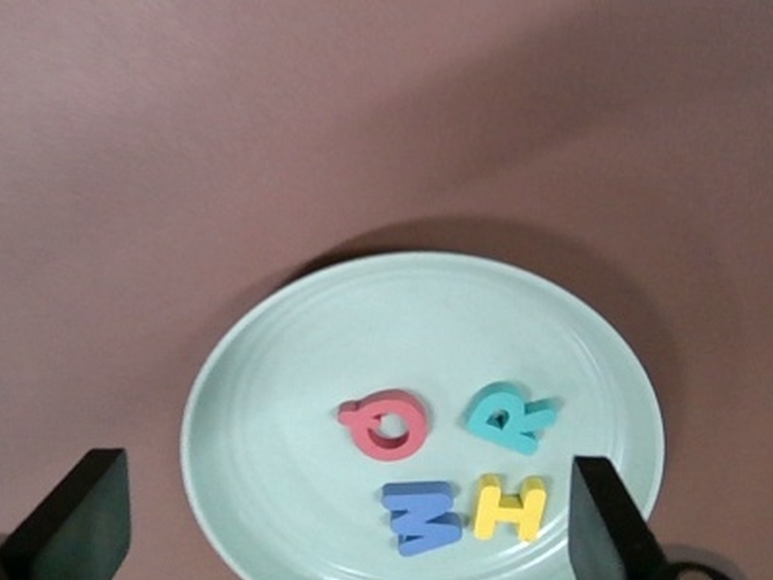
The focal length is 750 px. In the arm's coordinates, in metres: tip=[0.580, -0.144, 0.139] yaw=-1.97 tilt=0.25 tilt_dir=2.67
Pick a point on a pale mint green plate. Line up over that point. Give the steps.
Pale mint green plate: pixel (433, 325)
Where the gripper would land: (379, 243)
Offset right in the picture: about 0.022 m
Offset up in the picture: about -0.035 m
Picture right, in the arm's axes = (cos(yaw), sin(yaw)) = (cos(-1.97), sin(-1.97)) = (-0.389, -0.921)
Picture up, in the arm's axes = (-sin(yaw), cos(yaw)) = (0.921, -0.389)
Move = offset right * picture right + offset up * picture up = 0.022 * (-0.389, -0.921) + (-0.035) * (0.921, -0.389) = (-0.041, -0.007) m
Goal = tip + move = (0.580, -0.144) + (-0.041, -0.007) = (0.539, -0.151) m
Length of the move = sqrt((-0.041)^2 + (-0.007)^2) = 0.042 m
Lined up before the move (within 0.02 m)? 0.042 >= 0.02, so no
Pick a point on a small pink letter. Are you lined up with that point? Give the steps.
Small pink letter: pixel (360, 414)
Where the gripper would land: (379, 243)
Offset right in the picture: about -0.009 m
Offset up in the picture: about -0.073 m
Picture right, in the arm's axes = (cos(yaw), sin(yaw)) = (cos(-1.97), sin(-1.97)) = (-0.389, -0.921)
Picture up, in the arm's axes = (-sin(yaw), cos(yaw)) = (0.921, -0.389)
Move = offset right * picture right + offset up * picture up = -0.009 * (-0.389, -0.921) + (-0.073) * (0.921, -0.389) = (-0.064, 0.037) m
Goal = tip + move = (0.580, -0.144) + (-0.064, 0.037) = (0.516, -0.107) m
Length of the move = sqrt((-0.064)^2 + 0.037^2) = 0.074 m
Lined up (within 0.02 m)? 0.074 >= 0.02, so no
